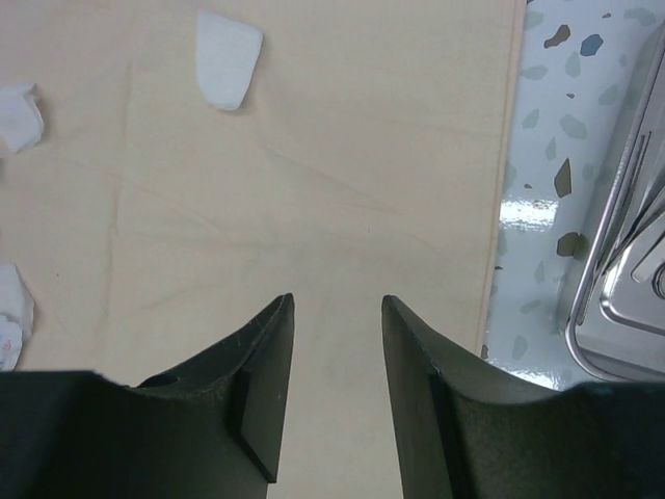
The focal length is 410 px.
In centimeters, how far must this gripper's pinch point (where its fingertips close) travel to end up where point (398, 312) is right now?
3.3

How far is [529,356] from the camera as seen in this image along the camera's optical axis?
28.8cm

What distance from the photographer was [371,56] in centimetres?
29.6

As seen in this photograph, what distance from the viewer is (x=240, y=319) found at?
0.33m

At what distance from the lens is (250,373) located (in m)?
0.08

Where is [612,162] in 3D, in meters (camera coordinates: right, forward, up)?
(0.183, 0.272, 0.063)

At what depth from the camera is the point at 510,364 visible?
29.1 centimetres

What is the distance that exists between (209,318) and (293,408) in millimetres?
98

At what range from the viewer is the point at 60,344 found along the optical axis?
36.0 centimetres

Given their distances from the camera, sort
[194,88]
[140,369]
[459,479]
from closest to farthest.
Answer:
[459,479]
[194,88]
[140,369]

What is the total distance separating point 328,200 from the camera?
0.31 m

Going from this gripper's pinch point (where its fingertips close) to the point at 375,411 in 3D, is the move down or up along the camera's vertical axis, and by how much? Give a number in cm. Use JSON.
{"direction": "down", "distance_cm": 9.9}

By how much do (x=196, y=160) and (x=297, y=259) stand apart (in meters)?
0.11

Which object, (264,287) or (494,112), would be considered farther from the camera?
(264,287)

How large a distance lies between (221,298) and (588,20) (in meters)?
0.33

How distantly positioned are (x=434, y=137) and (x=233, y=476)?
0.27m

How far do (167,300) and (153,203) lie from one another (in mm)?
81

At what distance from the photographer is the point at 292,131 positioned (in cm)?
30.9

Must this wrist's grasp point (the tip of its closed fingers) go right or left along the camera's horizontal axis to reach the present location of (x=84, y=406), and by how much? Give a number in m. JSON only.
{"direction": "left", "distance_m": 0.020}

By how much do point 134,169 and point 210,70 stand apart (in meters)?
0.10

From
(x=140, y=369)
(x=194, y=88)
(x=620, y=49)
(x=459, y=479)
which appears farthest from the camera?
(x=140, y=369)

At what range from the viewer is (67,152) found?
1.142ft

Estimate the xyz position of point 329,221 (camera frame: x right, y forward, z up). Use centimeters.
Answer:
(-0.8, 30.7, 2.5)

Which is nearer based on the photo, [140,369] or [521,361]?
[521,361]

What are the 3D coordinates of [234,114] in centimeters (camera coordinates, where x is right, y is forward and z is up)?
(-8.3, 31.7, 11.0)

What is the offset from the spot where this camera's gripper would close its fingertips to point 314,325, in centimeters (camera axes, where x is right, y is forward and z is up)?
(-1.9, 16.4, -3.6)

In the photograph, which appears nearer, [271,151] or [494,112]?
[494,112]
